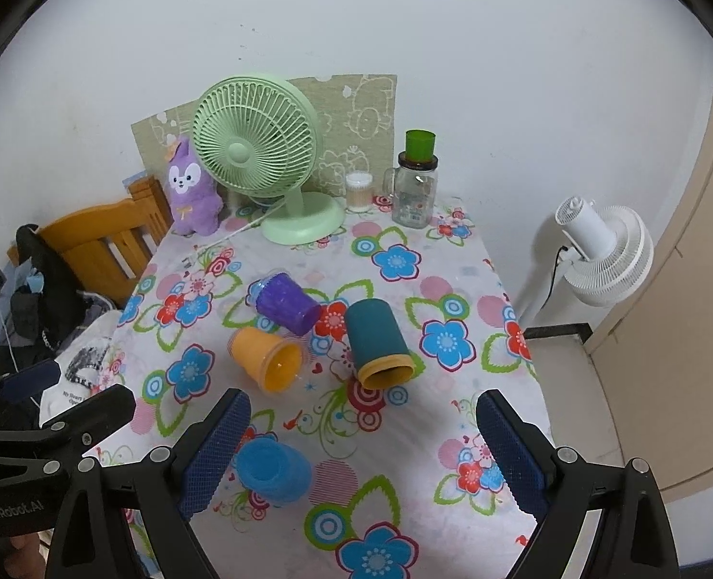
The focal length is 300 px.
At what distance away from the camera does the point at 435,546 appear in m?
0.21

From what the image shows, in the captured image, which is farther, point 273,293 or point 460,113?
point 460,113

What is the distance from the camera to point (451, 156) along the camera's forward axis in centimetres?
59.8

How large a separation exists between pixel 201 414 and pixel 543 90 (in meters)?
0.88

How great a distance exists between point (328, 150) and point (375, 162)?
0.11m

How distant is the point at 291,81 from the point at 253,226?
1.048ft

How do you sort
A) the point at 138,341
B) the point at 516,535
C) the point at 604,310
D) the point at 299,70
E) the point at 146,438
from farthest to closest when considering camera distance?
the point at 604,310 → the point at 299,70 → the point at 138,341 → the point at 146,438 → the point at 516,535

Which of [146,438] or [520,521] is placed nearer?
[520,521]

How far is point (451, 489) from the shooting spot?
25.9cm

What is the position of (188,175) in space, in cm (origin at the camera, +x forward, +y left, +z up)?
(51.4, 35.0, 24.4)

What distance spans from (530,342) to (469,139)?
40.97 inches

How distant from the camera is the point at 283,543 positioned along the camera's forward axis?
0.731ft

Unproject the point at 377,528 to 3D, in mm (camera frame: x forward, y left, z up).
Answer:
(236, -21, -250)

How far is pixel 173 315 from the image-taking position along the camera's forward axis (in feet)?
1.46

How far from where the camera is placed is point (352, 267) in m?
0.50

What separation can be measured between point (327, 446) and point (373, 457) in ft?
0.18

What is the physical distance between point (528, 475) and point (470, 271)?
1.501 feet

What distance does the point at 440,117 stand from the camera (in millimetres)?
530

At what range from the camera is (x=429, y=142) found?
44.7cm

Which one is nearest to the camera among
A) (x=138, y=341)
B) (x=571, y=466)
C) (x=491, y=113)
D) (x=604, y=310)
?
(x=571, y=466)

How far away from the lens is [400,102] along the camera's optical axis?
510 millimetres

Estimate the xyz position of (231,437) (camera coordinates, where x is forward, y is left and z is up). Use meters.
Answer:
(0.092, 0.047, -0.053)
